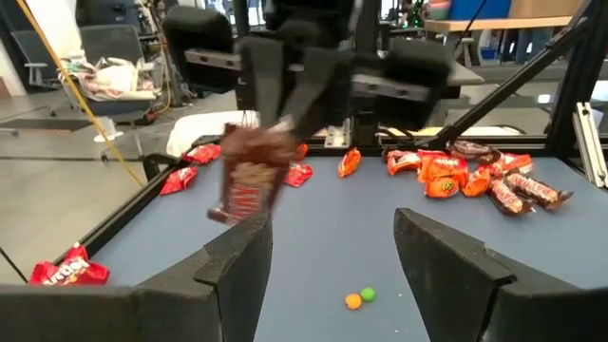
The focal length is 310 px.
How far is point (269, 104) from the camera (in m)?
0.181
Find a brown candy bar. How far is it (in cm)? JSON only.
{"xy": [533, 189], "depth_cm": 44.8}
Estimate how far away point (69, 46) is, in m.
3.870
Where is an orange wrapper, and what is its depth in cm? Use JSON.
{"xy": [349, 164], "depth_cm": 56.3}
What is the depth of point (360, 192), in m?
0.504
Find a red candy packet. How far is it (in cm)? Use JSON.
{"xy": [180, 179], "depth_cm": 54.4}
